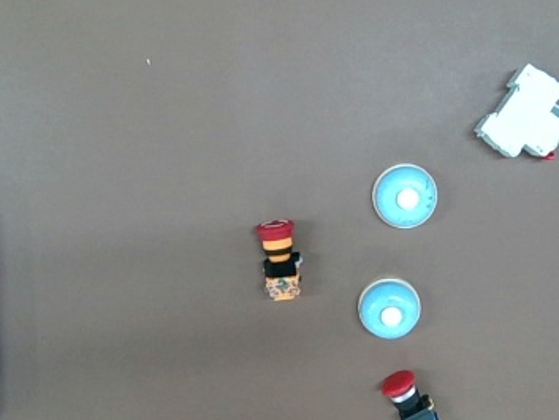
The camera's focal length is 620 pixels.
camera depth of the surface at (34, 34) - 64.3 centimeters
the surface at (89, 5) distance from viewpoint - 63.4 centimeters
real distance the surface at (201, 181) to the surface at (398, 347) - 26.7 centimeters
